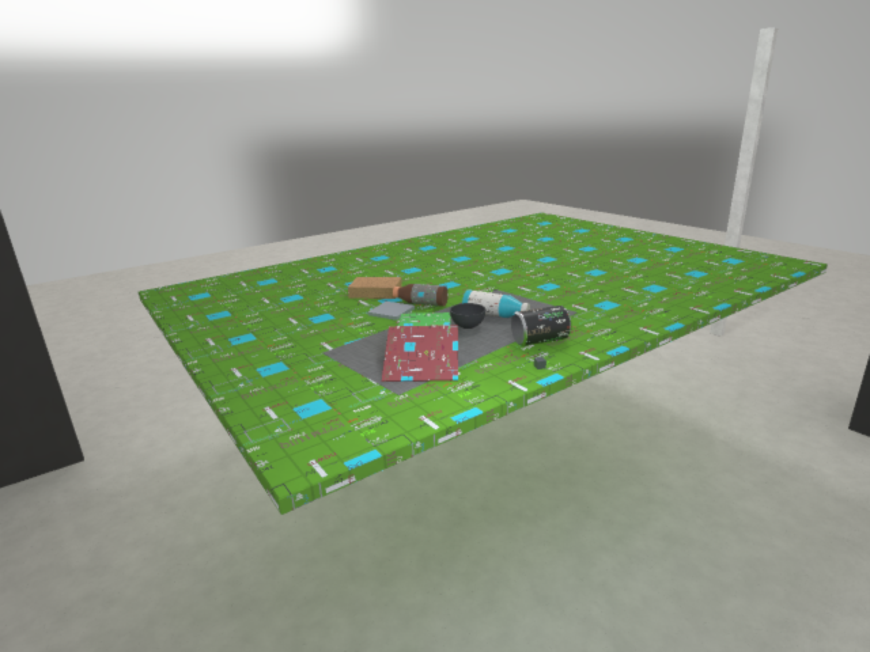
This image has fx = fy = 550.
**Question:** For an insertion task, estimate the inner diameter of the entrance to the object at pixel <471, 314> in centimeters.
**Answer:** 7.8 cm.

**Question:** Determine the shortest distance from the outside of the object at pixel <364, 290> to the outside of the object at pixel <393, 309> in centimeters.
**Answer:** 4.4 cm.

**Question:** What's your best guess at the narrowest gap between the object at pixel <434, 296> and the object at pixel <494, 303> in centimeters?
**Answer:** 6.6 cm.

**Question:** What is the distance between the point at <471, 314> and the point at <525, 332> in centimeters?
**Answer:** 20.7 cm.

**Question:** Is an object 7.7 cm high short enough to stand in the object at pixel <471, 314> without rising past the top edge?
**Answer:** No.

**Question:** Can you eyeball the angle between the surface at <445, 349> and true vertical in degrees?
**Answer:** 72°.

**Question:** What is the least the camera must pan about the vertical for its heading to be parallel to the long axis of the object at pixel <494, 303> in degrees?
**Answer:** 60°.

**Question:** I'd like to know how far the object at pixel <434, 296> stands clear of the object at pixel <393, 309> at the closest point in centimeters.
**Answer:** 1.3 cm.

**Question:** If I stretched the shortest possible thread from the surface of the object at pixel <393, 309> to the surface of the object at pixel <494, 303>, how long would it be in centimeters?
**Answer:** 13.4 cm.

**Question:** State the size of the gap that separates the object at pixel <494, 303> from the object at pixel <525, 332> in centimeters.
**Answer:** 7.2 cm.

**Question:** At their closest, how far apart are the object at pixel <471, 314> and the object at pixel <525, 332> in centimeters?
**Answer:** 8.0 cm.

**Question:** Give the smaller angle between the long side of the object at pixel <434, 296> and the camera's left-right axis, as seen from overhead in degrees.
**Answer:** 19°.

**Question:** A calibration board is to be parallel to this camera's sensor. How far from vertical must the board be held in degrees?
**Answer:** 22°.

